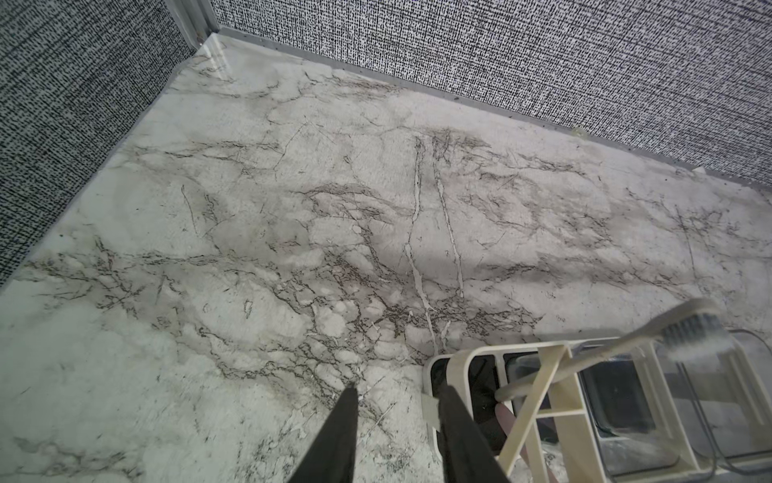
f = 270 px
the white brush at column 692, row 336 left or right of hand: right
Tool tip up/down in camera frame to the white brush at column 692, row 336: up
